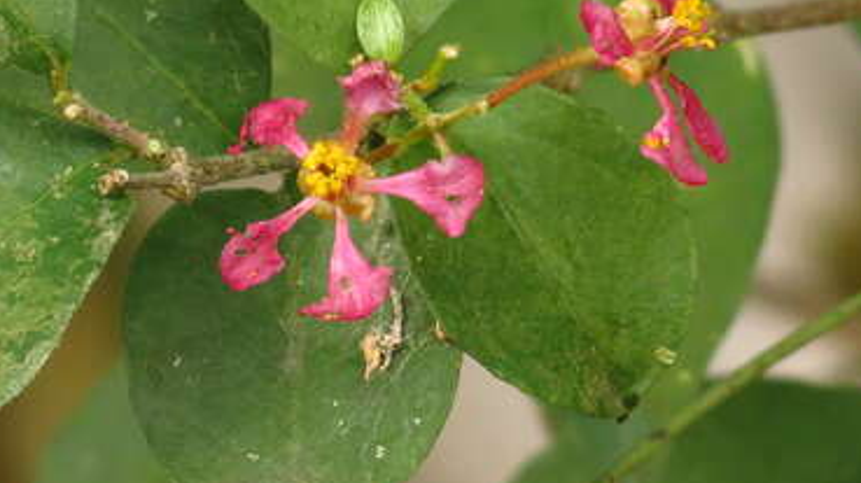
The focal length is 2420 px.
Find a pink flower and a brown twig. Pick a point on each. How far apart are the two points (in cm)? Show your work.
Pink flower: pixel (346, 194), depth: about 16.3 cm
Brown twig: pixel (199, 173), depth: about 15.9 cm
Difference in the image plane: about 1.0 cm
Depth difference = 16.3 - 15.9 = 0.4 cm
Distance = sqrt(difference in the image plane^2 + depth difference^2) = sqrt(1.0^2 + 0.4^2) = 1.1 cm
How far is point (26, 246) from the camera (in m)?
0.156
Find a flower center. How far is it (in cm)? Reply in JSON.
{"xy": [330, 171], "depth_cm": 16.3}
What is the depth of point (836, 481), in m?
0.231
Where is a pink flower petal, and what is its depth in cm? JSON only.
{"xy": [439, 190], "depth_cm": 16.1}
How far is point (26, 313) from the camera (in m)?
0.155
